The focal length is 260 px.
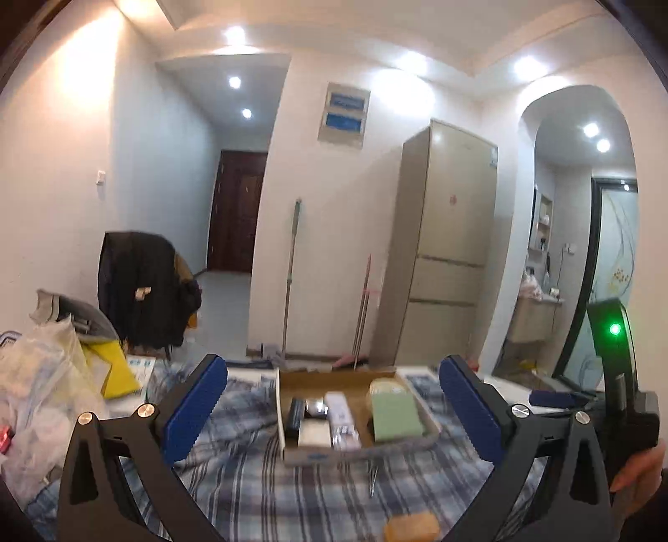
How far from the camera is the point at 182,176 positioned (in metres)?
2.620

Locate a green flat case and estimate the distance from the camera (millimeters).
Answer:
(395,415), 347 millimeters

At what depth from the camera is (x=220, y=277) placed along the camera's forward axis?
395.4 centimetres

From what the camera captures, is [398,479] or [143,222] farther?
[143,222]

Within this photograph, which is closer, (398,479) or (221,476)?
(221,476)

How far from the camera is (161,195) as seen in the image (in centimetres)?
221.3

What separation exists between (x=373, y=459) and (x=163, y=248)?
1.426m

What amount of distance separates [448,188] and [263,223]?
3.946 ft

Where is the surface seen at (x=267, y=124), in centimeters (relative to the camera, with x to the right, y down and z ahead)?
(-98.0, -233.3, 321.6)

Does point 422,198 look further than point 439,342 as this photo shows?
No

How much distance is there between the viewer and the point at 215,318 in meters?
2.408

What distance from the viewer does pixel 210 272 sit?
409.6cm

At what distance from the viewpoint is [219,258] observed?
13.556ft

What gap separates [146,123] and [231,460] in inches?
101.99

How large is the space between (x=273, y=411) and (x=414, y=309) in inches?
47.34

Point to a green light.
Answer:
(615, 329)

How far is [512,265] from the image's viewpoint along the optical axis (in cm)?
154.9

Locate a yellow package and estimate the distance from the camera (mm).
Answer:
(122, 372), 313 mm

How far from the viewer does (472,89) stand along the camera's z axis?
4.913ft

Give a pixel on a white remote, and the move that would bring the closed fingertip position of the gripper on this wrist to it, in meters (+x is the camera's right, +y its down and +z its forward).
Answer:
(340, 415), offset (0.012, 0.182, 0.245)

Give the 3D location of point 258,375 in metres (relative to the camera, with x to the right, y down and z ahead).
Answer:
(-0.153, 0.190, 0.483)

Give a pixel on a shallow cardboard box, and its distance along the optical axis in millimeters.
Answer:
(288, 452), 267 millimeters
